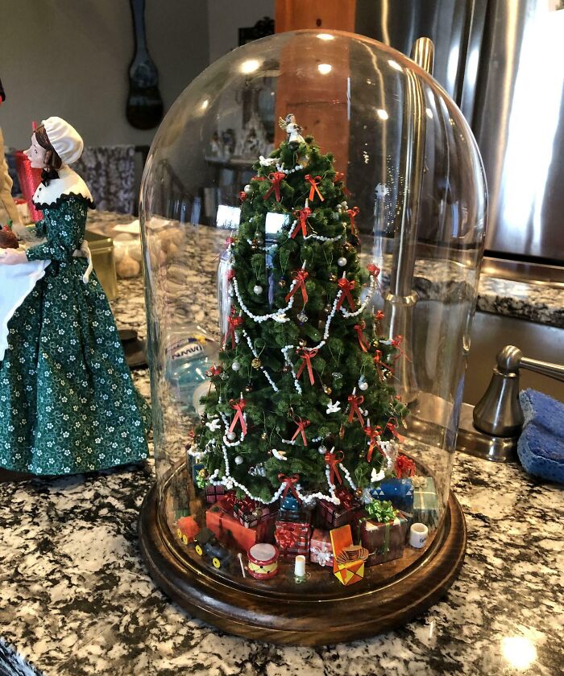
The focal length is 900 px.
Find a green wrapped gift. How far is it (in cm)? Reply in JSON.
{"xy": [425, 502], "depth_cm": 61.3}
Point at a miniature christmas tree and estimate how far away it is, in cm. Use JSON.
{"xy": [298, 344], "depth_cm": 55.3}
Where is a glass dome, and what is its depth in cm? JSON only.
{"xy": [309, 320], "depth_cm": 55.8}
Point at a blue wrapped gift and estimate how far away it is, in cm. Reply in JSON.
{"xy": [396, 493], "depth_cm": 60.5}
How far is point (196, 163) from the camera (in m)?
0.61
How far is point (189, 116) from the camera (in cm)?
61.8
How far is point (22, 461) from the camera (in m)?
0.66
